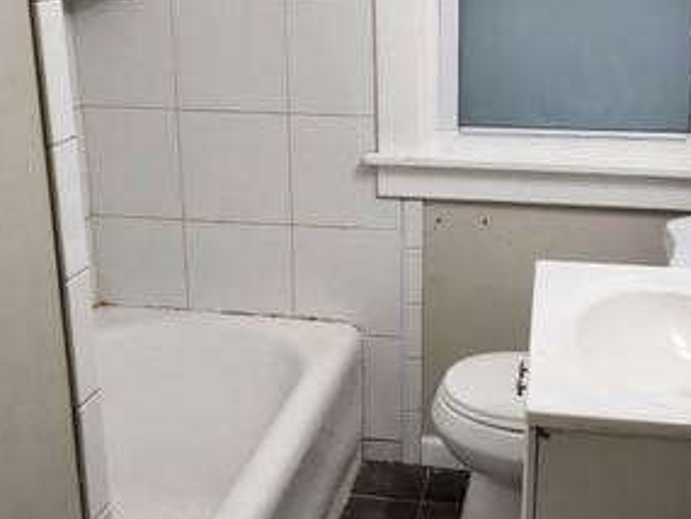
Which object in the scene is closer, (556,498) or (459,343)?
(556,498)

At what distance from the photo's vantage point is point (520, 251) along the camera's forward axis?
2307 millimetres

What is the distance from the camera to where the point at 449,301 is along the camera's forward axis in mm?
2409

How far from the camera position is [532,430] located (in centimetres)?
126

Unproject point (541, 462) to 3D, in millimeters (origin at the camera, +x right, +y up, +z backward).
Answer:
(269, -274, -1268)

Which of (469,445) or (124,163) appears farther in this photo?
(124,163)

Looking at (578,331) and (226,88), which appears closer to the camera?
(578,331)

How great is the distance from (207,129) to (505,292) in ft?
2.84

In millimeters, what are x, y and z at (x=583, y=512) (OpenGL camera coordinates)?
(328, -346, -1279)

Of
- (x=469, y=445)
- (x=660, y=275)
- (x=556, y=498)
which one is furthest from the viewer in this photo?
(x=469, y=445)

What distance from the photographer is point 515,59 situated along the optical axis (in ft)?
7.46

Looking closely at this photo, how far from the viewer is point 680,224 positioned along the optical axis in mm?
2029

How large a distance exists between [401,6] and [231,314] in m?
0.96

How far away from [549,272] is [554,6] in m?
0.83

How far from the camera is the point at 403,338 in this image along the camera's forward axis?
8.11ft

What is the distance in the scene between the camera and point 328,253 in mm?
2442

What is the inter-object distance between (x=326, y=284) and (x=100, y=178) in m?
0.66

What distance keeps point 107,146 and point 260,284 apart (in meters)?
0.54

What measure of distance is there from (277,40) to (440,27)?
15.8 inches

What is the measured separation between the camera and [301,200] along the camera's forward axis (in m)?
2.41

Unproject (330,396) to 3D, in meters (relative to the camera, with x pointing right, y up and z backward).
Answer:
(-0.03, -0.32, -2.22)

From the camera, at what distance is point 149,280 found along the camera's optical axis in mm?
2609

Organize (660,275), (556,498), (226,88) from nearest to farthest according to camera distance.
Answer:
(556,498) → (660,275) → (226,88)
